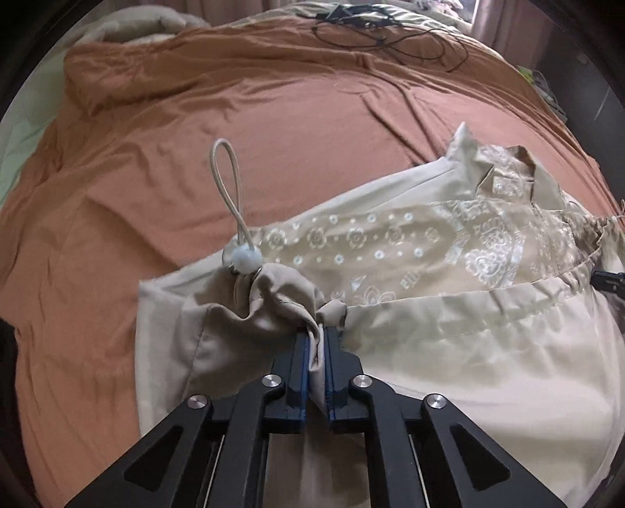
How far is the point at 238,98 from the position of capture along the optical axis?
0.886 ft

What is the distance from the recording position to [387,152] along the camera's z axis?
0.201 m

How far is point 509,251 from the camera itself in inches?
5.30

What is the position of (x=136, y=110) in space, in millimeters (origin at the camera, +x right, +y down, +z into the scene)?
(-344, -315, 290)

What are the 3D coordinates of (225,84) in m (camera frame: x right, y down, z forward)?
(-0.147, -0.314, 0.293)

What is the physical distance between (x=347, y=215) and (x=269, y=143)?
129mm

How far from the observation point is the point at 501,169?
0.615ft

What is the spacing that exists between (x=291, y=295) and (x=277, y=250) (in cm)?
3.8

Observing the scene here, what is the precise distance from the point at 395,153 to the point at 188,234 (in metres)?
0.198

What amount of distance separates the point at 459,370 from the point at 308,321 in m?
0.089

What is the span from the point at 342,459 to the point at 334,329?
71mm

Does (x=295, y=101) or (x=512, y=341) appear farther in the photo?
(x=295, y=101)

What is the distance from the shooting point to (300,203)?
170 millimetres

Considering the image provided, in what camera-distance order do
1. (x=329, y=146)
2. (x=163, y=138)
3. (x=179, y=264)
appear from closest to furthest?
1. (x=179, y=264)
2. (x=329, y=146)
3. (x=163, y=138)

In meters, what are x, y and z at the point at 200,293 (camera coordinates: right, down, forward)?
(-0.069, 0.013, 0.135)

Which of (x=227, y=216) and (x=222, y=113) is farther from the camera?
(x=222, y=113)

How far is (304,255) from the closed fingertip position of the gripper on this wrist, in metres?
0.047

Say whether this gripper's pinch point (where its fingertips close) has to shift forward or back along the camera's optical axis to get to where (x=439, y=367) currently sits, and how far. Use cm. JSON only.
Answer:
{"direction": "back", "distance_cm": 2.1}

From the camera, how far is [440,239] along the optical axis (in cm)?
14.0

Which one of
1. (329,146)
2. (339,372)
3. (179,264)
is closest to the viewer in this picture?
(339,372)

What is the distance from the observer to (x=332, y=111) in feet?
0.790

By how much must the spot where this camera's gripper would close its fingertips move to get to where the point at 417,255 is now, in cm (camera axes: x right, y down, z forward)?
(6.4, -4.5, 0.6)

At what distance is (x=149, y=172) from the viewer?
20.7 centimetres

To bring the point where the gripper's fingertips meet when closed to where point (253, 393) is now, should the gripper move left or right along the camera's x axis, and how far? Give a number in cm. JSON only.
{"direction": "left", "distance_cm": 1.9}

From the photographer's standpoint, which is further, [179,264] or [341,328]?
[179,264]

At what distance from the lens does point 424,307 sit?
11.9 cm
